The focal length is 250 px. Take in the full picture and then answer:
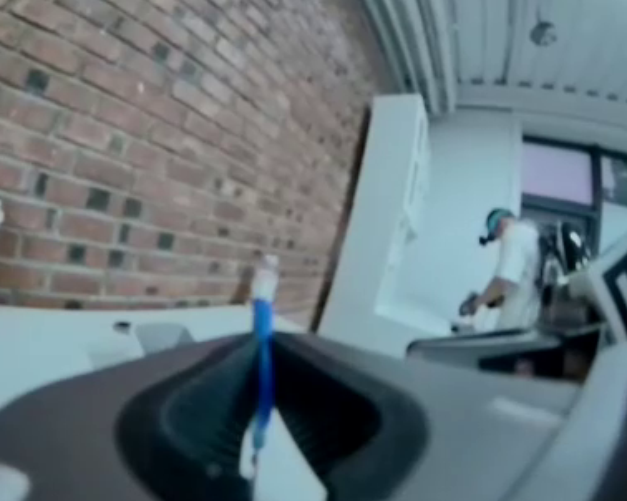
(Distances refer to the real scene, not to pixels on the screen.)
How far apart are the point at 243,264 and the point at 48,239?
0.543 meters

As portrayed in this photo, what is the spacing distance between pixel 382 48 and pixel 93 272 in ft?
6.743

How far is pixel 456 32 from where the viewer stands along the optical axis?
1491mm

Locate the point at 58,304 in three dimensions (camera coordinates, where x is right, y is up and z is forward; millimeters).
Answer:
(-482, -130, 336)

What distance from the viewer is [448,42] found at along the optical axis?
4.168ft

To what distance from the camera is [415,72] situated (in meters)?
1.710

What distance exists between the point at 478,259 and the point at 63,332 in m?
2.406

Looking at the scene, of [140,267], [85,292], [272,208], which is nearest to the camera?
[85,292]

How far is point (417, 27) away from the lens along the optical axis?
47.57 inches

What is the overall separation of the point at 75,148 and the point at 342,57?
1177 mm

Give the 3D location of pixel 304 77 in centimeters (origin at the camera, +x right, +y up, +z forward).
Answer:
(-1.1, 63.4, 79.2)

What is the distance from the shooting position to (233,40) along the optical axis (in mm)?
499

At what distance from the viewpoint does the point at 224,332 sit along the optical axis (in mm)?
562

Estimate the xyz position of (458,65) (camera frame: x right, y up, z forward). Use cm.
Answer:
(145.0, 163.6, 187.4)

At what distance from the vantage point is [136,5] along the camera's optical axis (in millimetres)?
273

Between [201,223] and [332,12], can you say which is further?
[332,12]

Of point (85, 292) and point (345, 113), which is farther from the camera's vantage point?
point (345, 113)

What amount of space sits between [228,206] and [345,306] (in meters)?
0.836

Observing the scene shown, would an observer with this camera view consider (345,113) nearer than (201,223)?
No

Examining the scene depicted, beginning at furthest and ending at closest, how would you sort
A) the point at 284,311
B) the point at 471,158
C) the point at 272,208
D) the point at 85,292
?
the point at 471,158
the point at 284,311
the point at 272,208
the point at 85,292

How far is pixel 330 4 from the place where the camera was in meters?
0.818

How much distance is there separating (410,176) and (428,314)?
893 millimetres

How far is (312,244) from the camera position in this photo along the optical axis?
115.3cm
